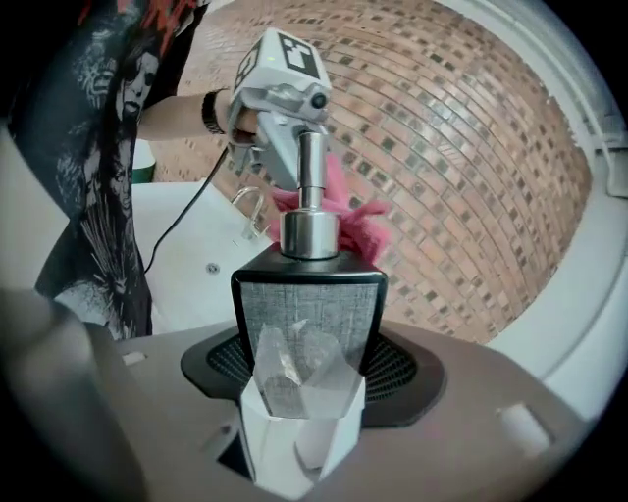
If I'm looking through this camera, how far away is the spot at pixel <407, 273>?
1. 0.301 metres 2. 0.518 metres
2
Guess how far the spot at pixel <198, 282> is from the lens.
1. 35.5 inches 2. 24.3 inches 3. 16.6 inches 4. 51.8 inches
3
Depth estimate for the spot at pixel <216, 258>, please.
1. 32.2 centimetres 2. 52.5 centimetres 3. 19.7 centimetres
2
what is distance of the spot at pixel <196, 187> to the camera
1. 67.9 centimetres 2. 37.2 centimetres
1
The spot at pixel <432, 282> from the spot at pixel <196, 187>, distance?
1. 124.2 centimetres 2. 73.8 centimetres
1
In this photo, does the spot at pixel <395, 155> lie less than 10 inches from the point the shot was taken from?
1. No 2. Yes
1
